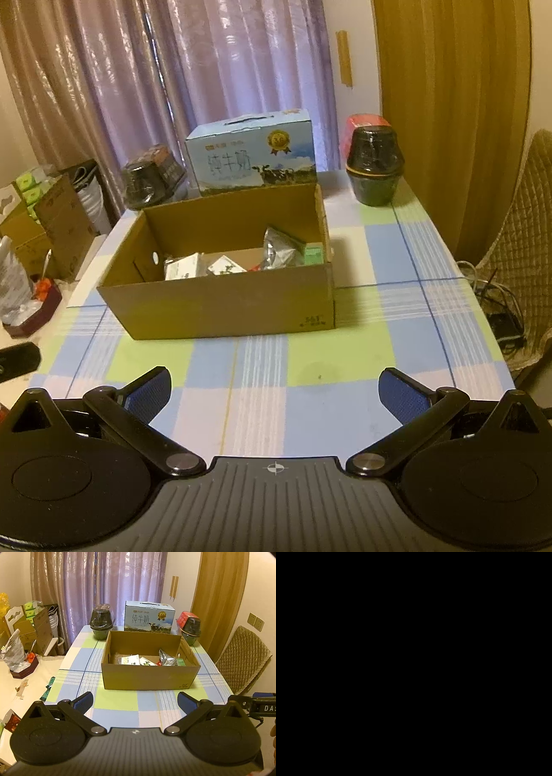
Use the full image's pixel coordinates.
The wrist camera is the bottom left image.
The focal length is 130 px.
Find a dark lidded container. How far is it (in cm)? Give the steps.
Pixel: (101, 624)
Edges: (89, 625), (112, 619)
Size in the image = √((112 − 89)² + (625 − 619)²) = 24 px
Actual size ≈ 12.6 cm
Distance = focal length × actual size ÷ size in the image = 130 × 12.6 ÷ 24 = 68.2 cm
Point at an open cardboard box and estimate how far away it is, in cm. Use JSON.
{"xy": [150, 676], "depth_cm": 42.1}
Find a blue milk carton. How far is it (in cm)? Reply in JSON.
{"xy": [148, 618], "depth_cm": 67.7}
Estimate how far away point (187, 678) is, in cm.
44.5
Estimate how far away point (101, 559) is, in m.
1.110
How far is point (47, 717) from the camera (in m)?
0.061
